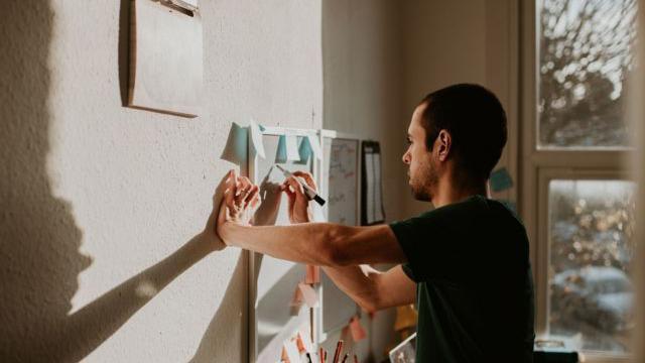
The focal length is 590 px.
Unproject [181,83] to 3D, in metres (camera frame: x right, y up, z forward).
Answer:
(-0.26, 0.18, 1.10)

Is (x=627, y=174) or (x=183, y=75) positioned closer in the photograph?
(x=183, y=75)

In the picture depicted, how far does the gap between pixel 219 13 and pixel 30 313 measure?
2.33 ft

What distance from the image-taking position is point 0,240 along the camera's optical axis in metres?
0.76

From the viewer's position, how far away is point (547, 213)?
8.64 feet

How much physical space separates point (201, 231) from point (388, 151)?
144 cm

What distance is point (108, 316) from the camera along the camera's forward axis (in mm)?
949

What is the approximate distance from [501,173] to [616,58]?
673mm

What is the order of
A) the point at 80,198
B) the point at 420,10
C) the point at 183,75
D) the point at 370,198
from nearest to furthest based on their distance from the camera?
the point at 80,198 < the point at 183,75 < the point at 370,198 < the point at 420,10

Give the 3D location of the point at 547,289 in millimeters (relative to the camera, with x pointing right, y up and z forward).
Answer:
(1002, -482, 2641)

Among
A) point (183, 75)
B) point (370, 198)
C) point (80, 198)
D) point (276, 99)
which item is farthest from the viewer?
point (370, 198)

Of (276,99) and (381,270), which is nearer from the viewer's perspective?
(276,99)

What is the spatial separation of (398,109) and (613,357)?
1.41 metres

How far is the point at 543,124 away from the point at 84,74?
7.32 feet

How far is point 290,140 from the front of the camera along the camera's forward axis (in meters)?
1.54

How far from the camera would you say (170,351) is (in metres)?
1.11

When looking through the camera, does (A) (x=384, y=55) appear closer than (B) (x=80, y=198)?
No

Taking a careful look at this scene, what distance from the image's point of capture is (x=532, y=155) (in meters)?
2.64

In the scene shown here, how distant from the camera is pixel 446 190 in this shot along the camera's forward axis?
1.33m

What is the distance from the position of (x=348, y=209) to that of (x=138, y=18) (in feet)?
3.85

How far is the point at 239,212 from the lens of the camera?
1.30 metres

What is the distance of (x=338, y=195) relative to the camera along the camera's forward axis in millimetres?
1932

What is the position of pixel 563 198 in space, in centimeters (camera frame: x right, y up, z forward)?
(107, -7, 263)
